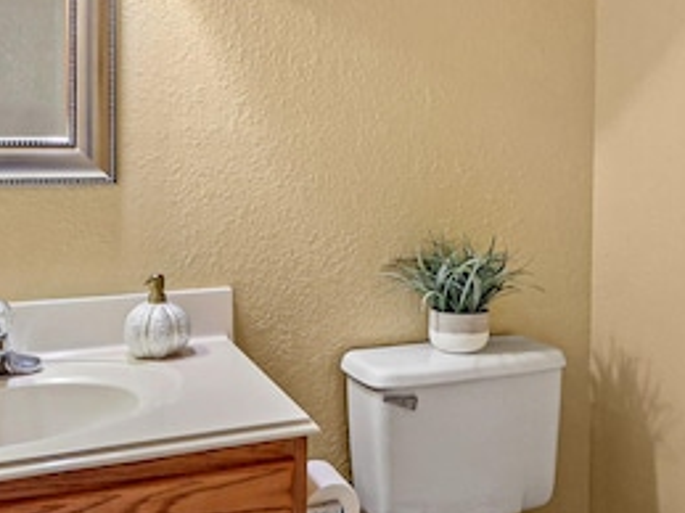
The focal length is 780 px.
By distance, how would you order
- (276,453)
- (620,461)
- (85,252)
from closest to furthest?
(276,453)
(85,252)
(620,461)

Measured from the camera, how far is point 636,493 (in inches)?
72.2

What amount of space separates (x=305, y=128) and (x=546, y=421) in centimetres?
81

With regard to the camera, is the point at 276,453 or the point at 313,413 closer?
the point at 276,453

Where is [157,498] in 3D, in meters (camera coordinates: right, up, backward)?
(-0.24, -0.31, -1.08)

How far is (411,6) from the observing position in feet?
5.49

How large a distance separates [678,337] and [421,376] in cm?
58

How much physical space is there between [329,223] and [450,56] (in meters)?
0.47

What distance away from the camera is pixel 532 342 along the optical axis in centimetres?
180

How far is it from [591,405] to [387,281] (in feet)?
2.15

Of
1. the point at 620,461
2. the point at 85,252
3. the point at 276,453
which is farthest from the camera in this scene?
the point at 620,461

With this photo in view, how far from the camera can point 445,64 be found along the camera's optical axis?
1.72 meters

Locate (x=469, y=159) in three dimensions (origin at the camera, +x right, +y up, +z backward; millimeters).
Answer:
(298, 228, -1772)

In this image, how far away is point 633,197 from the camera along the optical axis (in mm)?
1761

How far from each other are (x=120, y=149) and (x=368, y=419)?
0.73m

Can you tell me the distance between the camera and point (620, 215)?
1814 mm

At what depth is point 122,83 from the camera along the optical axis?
4.93 ft

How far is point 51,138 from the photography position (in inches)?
58.0

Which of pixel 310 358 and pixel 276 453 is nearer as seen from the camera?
pixel 276 453

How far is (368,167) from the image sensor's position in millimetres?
1697

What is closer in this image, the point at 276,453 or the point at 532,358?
the point at 276,453

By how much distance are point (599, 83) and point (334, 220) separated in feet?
2.45

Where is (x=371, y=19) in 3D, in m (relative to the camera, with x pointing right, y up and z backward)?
(0.07, 0.52, -1.65)
